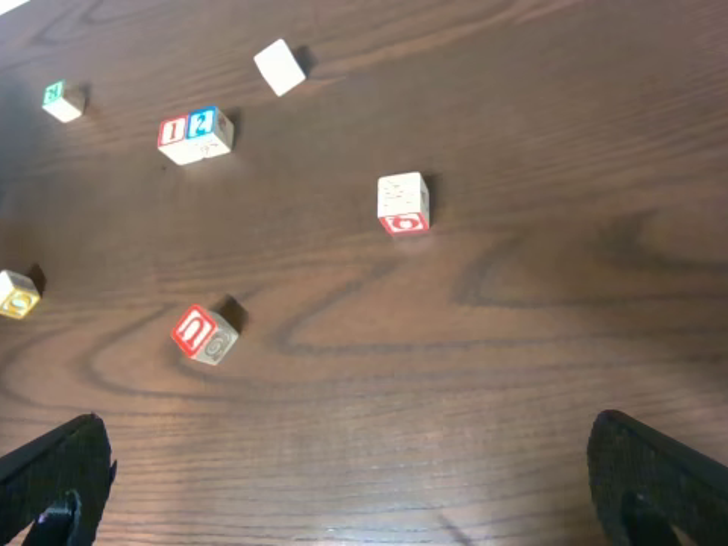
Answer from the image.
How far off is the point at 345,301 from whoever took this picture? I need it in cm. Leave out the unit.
35.2
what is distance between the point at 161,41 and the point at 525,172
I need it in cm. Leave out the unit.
43.0
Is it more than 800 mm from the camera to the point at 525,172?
No
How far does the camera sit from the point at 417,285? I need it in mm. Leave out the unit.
338
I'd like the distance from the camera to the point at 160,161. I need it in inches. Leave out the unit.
18.4
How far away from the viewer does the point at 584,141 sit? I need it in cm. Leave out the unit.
33.4
